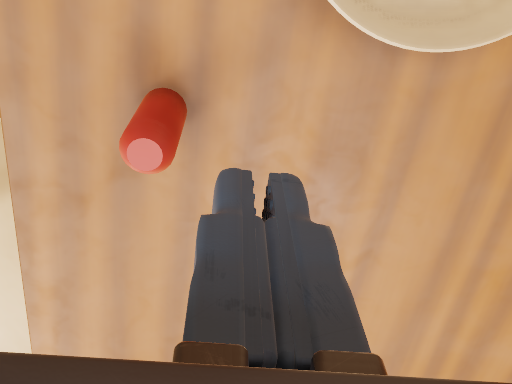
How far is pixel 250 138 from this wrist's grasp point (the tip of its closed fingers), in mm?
197

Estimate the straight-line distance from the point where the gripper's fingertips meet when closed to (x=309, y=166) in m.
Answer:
0.209

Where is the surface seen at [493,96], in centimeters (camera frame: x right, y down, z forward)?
(16.8, -6.8, 33.6)

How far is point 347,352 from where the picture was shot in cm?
8.2

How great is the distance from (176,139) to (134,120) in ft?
0.086

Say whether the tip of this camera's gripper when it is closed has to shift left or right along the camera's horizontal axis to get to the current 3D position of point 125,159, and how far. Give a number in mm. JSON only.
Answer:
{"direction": "left", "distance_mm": 74}

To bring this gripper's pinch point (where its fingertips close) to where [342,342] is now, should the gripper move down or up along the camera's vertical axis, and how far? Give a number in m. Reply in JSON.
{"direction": "down", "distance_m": 0.022}

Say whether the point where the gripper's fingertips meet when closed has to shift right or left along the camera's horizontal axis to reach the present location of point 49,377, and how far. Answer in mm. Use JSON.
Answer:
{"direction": "left", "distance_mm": 26}

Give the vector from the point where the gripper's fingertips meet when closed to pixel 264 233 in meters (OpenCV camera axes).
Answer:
(0.002, 0.005, -0.036)

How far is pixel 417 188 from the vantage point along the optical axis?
369mm

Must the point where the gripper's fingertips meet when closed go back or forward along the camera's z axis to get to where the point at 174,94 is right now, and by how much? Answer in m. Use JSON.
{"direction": "forward", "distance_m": 0.168}

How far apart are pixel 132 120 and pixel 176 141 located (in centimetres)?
2.8

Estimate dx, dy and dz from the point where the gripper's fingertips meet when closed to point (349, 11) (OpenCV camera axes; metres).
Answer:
(0.051, -0.104, 0.105)

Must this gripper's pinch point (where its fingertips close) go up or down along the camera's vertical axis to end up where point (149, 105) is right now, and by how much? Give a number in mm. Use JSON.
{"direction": "up", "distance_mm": 59}

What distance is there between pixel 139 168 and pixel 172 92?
77mm

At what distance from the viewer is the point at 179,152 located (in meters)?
0.349

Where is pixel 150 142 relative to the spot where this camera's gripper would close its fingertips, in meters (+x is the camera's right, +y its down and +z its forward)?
(-0.058, -0.033, 0.108)

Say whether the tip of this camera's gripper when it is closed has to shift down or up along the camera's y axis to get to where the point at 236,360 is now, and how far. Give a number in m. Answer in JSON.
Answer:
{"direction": "down", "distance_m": 0.022}

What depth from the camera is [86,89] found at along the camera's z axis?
32.5 cm

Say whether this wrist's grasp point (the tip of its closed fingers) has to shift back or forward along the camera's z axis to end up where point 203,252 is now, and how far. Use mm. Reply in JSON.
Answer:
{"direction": "back", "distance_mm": 49}
